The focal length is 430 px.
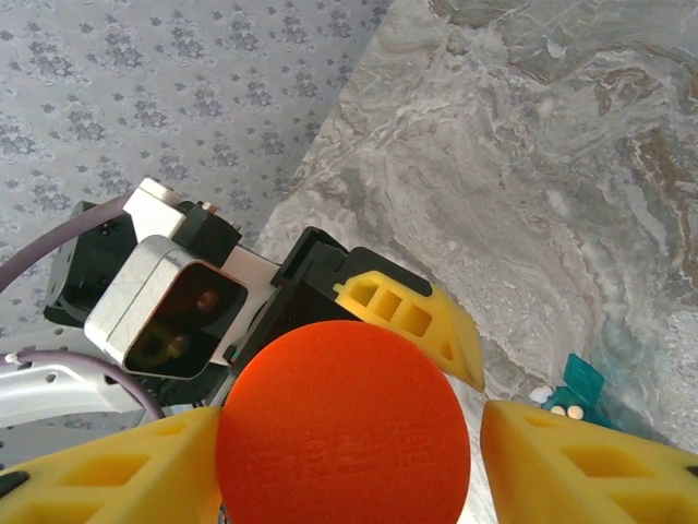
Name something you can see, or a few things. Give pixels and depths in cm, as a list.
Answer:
- cap (344, 420): 8.0 cm

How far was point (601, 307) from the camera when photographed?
34.9 centimetres

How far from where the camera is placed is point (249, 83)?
686 millimetres

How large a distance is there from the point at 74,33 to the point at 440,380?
0.671 meters

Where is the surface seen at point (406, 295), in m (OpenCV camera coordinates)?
(0.021, 0.012, 0.161)

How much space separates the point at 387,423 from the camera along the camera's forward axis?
0.261 ft

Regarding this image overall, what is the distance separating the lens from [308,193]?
68.5cm

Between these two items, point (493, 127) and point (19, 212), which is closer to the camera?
point (493, 127)

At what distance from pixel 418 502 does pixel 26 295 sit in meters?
0.733

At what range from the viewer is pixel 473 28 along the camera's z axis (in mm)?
546

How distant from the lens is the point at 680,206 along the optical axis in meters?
0.333

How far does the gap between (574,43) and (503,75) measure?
0.077m

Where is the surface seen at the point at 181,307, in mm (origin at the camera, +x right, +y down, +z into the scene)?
(-56, 15, 141)

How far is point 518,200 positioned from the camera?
16.93 inches

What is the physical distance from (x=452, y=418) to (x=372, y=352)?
1.9 cm

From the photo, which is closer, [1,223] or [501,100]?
[501,100]

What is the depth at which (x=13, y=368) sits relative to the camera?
0.275 m

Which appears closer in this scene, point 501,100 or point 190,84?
point 501,100
